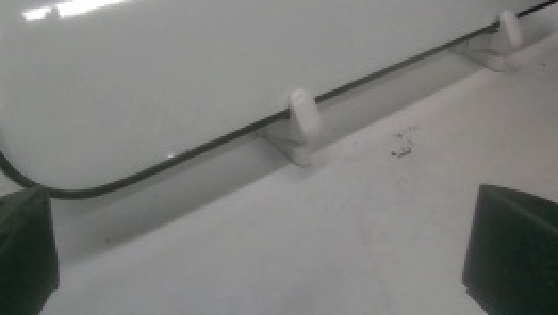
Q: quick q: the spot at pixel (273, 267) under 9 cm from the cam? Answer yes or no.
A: No
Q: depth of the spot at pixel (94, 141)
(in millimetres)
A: It's roughly 159 mm from the lens.
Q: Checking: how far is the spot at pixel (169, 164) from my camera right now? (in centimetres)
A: Its depth is about 17.6 cm.
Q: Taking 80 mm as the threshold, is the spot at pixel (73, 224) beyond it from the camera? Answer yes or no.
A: Yes
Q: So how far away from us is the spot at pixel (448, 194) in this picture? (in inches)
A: 8.9 in from the camera.
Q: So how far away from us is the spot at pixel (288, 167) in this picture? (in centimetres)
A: 22.4 cm, roughly.
